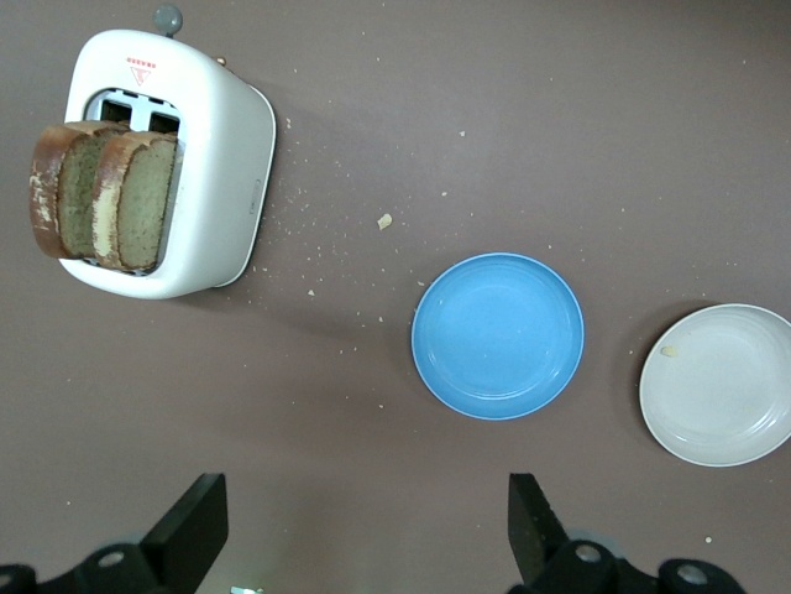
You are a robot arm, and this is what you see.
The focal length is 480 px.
Using camera axes x right, y down, z forward, what displacement in inches would take the gripper's fingertips to the toaster? Answer: (-7.6, -9.6, 8.8)
vector from the fingertips to the slice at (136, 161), camera axes (x right, y down, z forward), in inches? Answer: (-7.2, -6.5, 7.3)
